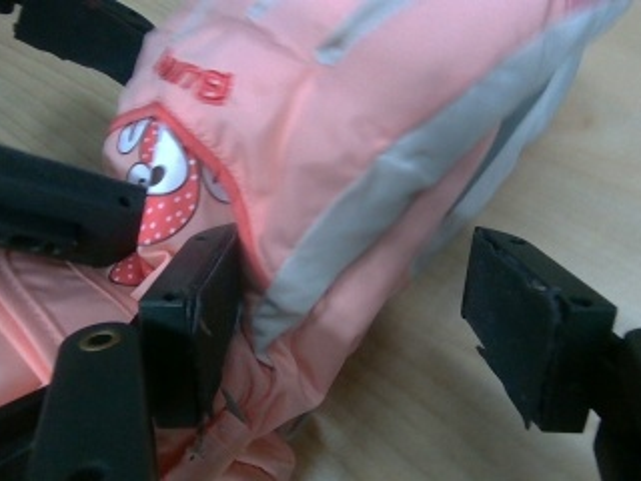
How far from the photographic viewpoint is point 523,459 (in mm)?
127

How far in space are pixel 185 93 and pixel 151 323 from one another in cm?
5.6

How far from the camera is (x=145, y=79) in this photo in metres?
0.110

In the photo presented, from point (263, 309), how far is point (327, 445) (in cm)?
7.2

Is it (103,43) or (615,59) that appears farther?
(615,59)

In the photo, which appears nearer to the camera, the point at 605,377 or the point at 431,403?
the point at 605,377

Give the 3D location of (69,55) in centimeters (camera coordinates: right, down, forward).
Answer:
(-8.4, -6.2, 14.2)

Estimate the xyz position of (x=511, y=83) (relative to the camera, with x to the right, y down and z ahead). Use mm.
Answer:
(38, -31, 86)

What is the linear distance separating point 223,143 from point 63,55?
92 mm

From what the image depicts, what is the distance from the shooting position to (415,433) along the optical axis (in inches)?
5.22

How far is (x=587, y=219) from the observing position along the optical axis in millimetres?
150

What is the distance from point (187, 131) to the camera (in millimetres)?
96

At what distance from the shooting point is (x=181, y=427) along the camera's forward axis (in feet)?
0.231

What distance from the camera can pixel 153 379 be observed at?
6.8cm

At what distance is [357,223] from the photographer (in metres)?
0.076

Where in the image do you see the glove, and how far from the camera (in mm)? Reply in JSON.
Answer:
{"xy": [307, 129], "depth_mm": 85}

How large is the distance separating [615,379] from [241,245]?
6.5cm

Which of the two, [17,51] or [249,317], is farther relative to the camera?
[17,51]
